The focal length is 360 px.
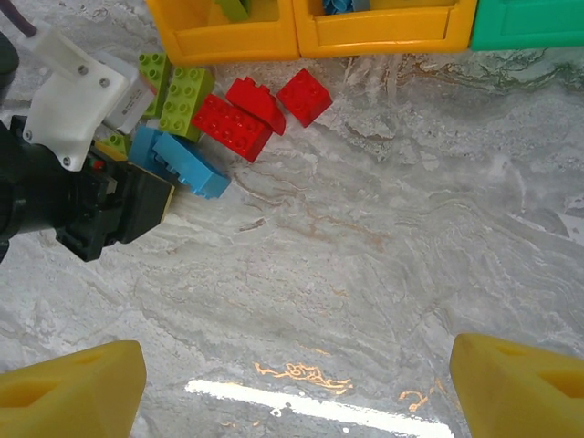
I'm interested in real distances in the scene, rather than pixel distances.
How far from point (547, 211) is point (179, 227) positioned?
0.287 metres

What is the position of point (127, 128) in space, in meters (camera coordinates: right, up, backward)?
(-0.123, 0.068, -0.263)

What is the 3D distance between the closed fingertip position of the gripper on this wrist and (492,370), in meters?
0.045

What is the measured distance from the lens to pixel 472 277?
246mm

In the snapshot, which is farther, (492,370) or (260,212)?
(260,212)

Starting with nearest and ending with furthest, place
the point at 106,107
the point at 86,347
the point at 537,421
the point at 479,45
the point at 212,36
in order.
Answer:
the point at 537,421 < the point at 106,107 < the point at 479,45 < the point at 212,36 < the point at 86,347

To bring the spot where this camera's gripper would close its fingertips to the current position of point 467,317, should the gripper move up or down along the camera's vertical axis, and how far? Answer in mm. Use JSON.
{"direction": "down", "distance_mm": 32}

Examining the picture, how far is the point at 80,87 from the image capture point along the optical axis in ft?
0.711

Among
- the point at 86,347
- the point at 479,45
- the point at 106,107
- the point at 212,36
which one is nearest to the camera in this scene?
the point at 106,107

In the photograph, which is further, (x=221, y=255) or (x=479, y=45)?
(x=221, y=255)

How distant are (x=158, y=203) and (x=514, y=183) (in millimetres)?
263

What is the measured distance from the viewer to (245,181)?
0.309 metres

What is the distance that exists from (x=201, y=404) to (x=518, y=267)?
26.5 centimetres

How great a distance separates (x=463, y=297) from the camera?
0.808 feet

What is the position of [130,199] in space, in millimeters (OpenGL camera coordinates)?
(-117, 15, -257)

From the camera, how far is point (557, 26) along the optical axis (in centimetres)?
21.7

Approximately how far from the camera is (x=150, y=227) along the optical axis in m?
0.286

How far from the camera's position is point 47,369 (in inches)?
2.91

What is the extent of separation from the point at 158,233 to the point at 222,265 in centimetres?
7.4

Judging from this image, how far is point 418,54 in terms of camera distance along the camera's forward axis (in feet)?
0.912

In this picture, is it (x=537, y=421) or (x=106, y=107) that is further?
(x=106, y=107)

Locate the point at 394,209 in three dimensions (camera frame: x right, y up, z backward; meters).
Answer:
(0.076, 0.008, -0.268)

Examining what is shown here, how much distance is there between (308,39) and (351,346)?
0.231 m

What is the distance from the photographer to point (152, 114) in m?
0.338

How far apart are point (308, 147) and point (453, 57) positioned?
0.129 m

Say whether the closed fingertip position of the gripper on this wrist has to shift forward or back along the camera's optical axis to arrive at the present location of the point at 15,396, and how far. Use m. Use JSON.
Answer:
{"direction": "back", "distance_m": 0.023}

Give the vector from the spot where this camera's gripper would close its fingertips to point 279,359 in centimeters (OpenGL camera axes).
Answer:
(-1.2, -7.5, -18.6)
